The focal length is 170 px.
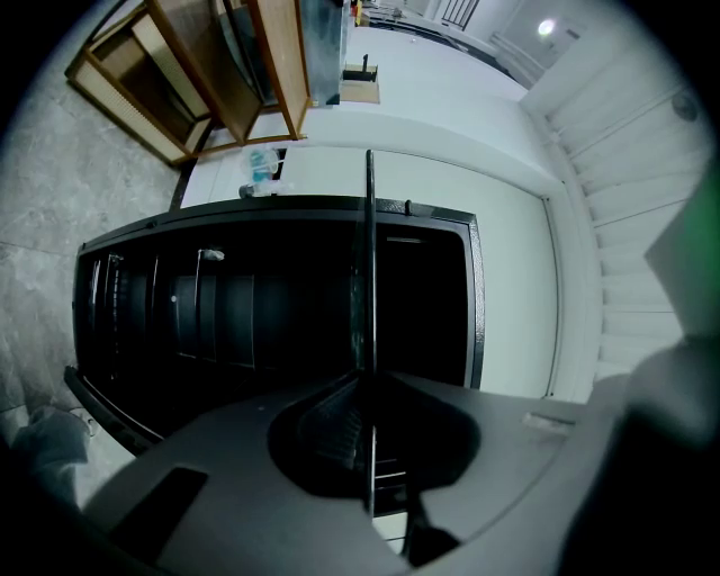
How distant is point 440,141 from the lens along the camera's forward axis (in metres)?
0.731

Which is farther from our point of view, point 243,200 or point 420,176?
point 420,176

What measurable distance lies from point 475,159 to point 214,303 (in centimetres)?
150.2

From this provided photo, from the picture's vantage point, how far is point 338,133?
71.8 cm

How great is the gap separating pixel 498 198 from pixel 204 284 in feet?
5.383

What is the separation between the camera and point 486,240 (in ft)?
2.813

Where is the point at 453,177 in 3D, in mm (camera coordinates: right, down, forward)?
(572, -683, 870)

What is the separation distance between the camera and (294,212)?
182mm

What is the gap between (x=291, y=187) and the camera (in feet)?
2.318

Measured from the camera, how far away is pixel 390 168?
32.30 inches

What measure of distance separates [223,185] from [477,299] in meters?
0.915

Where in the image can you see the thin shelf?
[369, 259]

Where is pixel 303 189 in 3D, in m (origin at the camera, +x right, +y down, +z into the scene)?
(-0.288, -0.482, 0.747)

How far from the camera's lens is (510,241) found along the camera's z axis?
0.888m

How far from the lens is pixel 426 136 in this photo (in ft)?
2.344

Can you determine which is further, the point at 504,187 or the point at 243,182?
the point at 504,187

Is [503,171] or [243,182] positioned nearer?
[243,182]

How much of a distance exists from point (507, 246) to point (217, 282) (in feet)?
4.828
